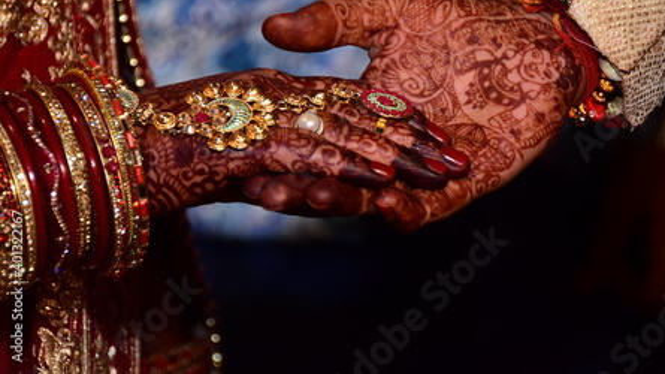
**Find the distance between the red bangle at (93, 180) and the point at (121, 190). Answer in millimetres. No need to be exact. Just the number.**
11

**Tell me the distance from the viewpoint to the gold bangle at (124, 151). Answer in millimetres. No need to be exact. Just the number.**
464

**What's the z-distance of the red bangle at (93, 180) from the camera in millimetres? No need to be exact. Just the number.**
459

